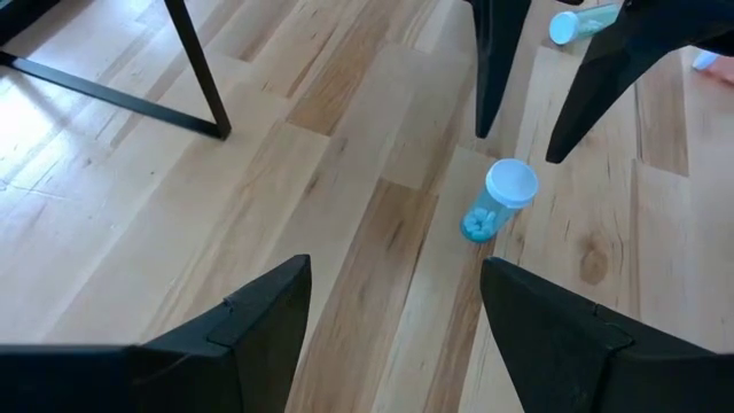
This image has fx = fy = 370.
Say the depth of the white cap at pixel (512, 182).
The depth is 19.1 cm.
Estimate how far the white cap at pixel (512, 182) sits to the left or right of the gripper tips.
Around 6.3 cm to the right.
